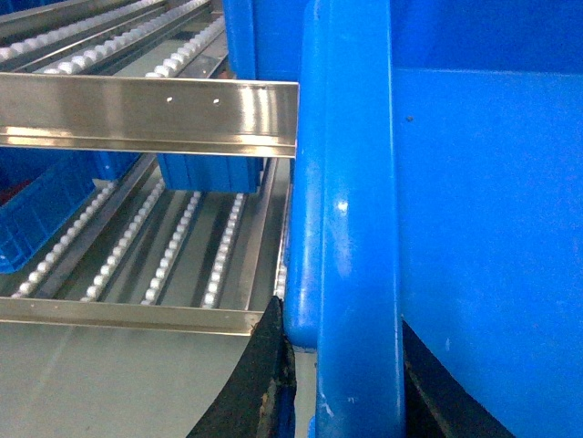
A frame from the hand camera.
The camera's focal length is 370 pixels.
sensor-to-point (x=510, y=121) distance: 25.9 cm
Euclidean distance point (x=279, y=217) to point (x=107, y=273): 51.1 cm
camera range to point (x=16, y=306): 87.1 cm
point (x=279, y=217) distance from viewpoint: 117.3 cm
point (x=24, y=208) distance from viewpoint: 95.4 cm
